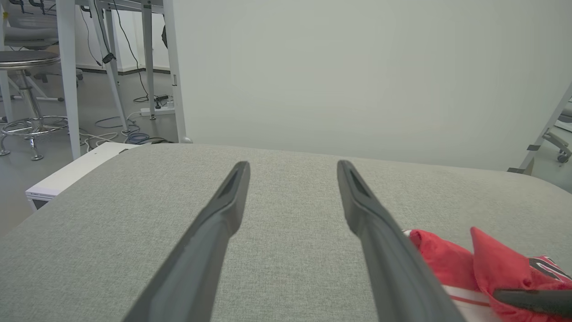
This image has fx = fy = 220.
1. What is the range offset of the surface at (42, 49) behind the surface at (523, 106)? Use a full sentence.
The extra depth of the surface at (42, 49) over the surface at (523, 106) is 1032 millimetres.
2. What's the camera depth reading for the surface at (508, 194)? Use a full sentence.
From the lens, the surface at (508, 194) is about 447 millimetres away.
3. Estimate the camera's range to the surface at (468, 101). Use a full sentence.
The surface at (468, 101) sits 651 millimetres from the camera.
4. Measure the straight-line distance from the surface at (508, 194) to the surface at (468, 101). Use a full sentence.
From the surface at (508, 194) to the surface at (468, 101) it is 335 millimetres.
